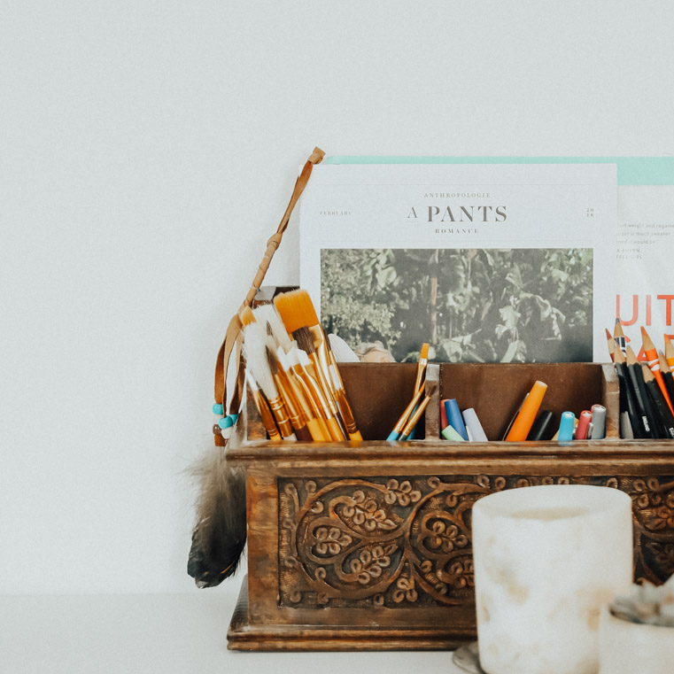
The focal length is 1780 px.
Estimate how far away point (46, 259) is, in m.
1.251
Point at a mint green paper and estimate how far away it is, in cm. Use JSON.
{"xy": [622, 166], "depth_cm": 123.4}
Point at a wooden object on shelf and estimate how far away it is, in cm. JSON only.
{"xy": [422, 497], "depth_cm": 110.6}
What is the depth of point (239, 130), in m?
1.245
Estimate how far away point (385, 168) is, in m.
1.224
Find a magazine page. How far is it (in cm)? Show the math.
Pixel: (466, 259)
Endpoints: (300, 246), (612, 269)
Apparent span = √((612 - 300)² + (269 - 246)²) = 313 px
Physical span ≈ 21.4 cm
Depth = focal length · physical span / apparent span = 1780 · 21.4 / 313 = 121.7 cm
